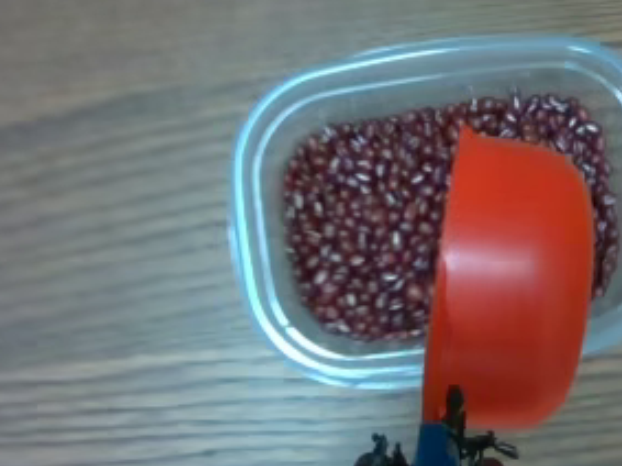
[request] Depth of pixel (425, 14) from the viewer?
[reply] Pixel (425, 14) sits about 13.0in away.
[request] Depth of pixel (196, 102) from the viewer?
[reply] Pixel (196, 102) sits about 13.4in away.
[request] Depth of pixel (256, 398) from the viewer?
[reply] Pixel (256, 398) sits about 12.7in away.
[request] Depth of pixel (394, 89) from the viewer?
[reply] Pixel (394, 89) sits about 10.5in away.
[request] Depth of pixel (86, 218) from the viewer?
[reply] Pixel (86, 218) sits about 13.5in away.
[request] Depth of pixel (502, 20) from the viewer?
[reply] Pixel (502, 20) sits about 12.8in away.
